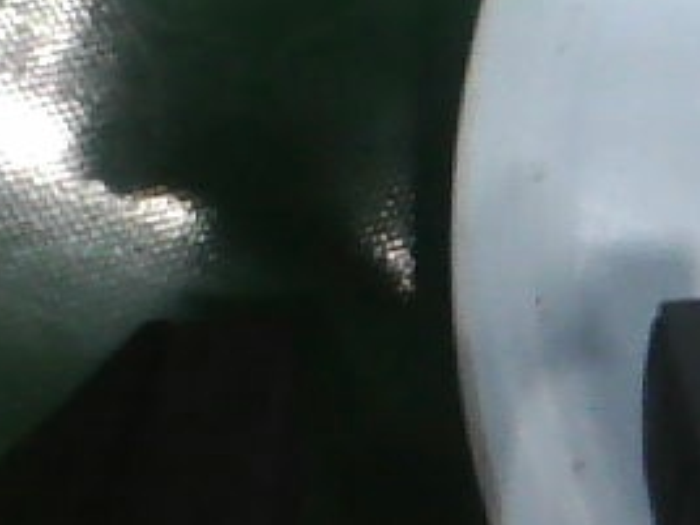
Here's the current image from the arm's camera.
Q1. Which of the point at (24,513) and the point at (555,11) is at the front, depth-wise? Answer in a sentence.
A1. In the depth comparison of the point at (24,513) and the point at (555,11), the closer one is the point at (24,513).

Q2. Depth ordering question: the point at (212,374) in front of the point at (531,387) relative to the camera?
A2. yes

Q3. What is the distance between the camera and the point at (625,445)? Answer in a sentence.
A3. The estimated depth of the point at (625,445) from the camera is 14.0 cm.

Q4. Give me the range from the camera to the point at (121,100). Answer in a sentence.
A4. Relative to the camera, the point at (121,100) sits at a depth of 14.2 cm.

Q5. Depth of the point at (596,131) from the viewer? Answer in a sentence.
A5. The camera is separated from the point at (596,131) by 13.8 cm.

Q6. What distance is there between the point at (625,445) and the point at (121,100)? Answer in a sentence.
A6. The Euclidean distance from the point at (625,445) to the point at (121,100) measures 6.6 cm.

